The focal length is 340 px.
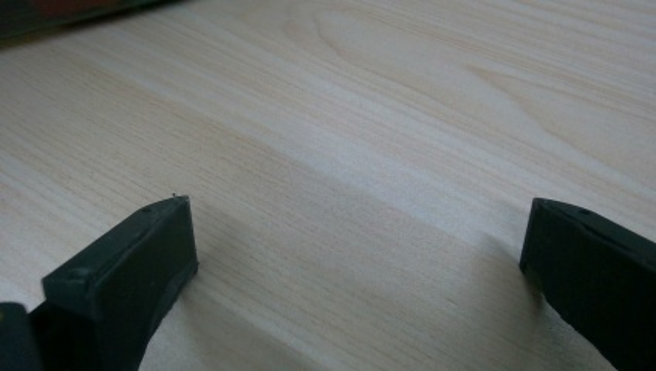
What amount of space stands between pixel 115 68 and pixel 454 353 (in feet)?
0.507

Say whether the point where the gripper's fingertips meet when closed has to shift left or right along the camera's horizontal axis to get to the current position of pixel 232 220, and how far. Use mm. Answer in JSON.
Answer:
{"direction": "left", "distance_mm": 38}

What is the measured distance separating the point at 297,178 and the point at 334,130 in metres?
0.023

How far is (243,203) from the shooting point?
0.106 m

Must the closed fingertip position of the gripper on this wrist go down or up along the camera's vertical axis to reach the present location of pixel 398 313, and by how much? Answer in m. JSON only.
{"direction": "down", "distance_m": 0.028}

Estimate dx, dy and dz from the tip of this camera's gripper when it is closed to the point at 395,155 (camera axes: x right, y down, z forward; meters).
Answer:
(0.014, -0.017, 0.002)

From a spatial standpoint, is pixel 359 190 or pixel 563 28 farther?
pixel 563 28

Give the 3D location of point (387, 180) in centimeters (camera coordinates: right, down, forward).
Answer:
(2.0, -0.2, 11.0)

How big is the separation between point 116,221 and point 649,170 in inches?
6.79

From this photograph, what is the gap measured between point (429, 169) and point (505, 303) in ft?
0.149

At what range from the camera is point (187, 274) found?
86 mm

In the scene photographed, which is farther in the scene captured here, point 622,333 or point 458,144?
point 458,144

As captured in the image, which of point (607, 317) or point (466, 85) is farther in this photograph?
point (466, 85)

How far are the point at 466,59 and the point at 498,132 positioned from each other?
3.6 cm

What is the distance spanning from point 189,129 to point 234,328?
70 mm

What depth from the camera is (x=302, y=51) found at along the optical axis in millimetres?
137

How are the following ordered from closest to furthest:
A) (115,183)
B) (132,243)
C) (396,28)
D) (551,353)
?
(132,243) < (551,353) < (115,183) < (396,28)

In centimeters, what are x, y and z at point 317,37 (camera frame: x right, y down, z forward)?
(-0.4, -6.2, 14.0)

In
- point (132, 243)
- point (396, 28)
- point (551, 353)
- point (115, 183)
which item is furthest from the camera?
point (396, 28)

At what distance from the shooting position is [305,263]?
9.7cm

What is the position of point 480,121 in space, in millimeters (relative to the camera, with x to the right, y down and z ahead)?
(55, -23, 121)

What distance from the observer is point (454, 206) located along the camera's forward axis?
0.346 feet

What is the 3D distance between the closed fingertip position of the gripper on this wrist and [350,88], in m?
0.046

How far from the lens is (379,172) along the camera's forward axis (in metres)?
0.111

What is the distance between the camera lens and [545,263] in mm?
77

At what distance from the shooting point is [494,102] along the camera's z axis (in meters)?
0.124

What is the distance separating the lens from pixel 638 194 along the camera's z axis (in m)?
0.107
